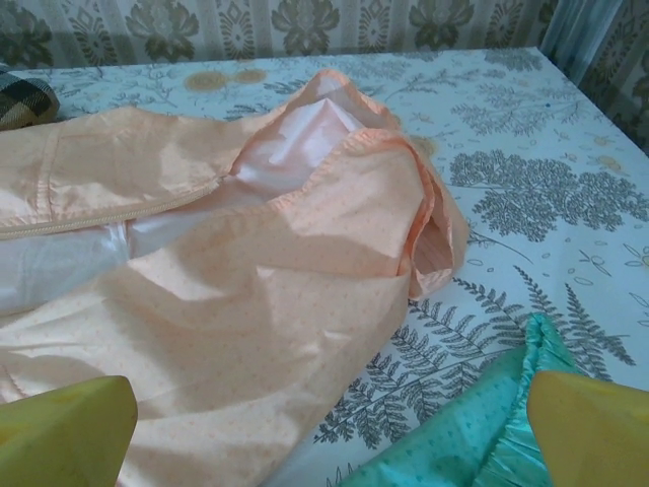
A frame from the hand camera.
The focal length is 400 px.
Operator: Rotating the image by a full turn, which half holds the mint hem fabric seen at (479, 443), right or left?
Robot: right
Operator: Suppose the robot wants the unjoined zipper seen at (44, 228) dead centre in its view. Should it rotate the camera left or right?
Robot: left
